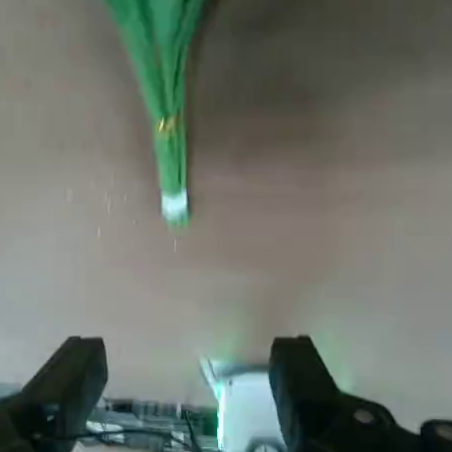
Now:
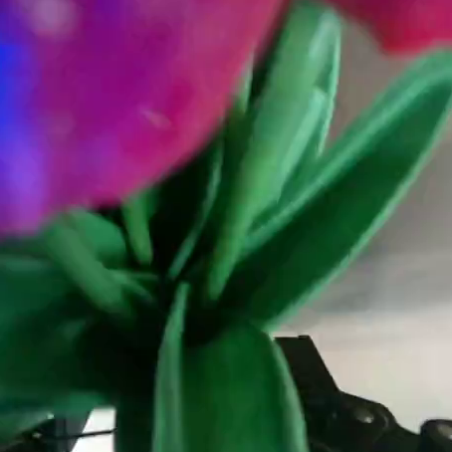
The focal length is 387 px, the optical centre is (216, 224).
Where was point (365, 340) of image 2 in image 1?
[312, 91]
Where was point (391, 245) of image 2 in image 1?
out of view
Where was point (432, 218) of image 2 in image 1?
out of view
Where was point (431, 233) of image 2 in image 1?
out of view
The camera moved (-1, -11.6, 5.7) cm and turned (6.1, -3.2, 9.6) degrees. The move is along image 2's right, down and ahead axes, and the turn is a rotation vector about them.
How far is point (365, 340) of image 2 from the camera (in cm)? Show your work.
Match in image 1: (312, 91)
Lens distortion: small
With the camera's turn undone = (312, 91) rotated by (-6.1, 3.2, -9.6) degrees = (312, 118)
Parallax in y = 118 - 340 = -222 px
Pixels from centre = 118 - 224 = -106 px
Depth = (focal length * move down - pixels from centre * move ahead) / parallax = (387 * (-11.6) - (-106) * 5.7) / (-222) = (-4489.2 - (-604.2)) / (-222) = -3885 / (-222) = 17.5 cm
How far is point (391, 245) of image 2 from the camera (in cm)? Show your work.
Match in image 1: out of view, so can't triangulate
Depth: about 13.0 cm
